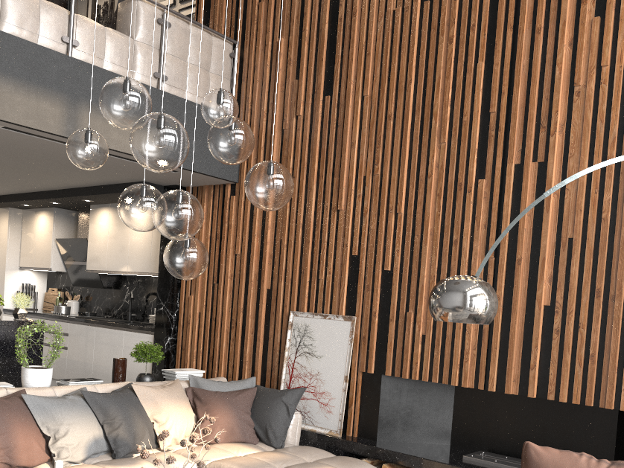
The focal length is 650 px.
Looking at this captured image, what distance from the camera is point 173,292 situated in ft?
22.3

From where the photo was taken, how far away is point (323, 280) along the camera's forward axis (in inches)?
222

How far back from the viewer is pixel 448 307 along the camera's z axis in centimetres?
288

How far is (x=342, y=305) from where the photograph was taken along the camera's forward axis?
5430mm

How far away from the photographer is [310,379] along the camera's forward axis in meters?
5.48

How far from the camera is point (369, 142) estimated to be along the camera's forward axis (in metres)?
5.49

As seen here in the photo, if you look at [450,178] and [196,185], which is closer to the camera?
[450,178]

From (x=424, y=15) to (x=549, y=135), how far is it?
148 centimetres

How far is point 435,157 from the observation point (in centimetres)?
507

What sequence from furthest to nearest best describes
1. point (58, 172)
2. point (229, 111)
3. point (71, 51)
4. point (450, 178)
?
point (58, 172)
point (71, 51)
point (450, 178)
point (229, 111)

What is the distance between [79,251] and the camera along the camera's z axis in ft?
27.9

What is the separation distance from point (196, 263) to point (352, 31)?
3072mm

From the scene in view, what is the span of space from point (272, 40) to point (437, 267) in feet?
9.30

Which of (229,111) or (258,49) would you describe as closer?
(229,111)

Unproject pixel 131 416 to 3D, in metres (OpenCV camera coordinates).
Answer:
(-1.28, 1.28, 4.52)

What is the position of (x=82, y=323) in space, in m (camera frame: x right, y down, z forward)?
(-2.75, 1.07, 7.83)

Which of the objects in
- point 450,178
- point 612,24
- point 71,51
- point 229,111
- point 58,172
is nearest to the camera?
point 229,111

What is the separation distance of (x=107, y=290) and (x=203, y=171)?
324 cm

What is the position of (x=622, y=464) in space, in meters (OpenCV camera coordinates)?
(1.54, 1.13, 3.04)

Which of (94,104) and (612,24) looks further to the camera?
(94,104)

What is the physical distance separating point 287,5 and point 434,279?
301 centimetres

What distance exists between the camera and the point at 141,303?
26.5 ft

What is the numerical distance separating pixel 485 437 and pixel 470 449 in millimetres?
164
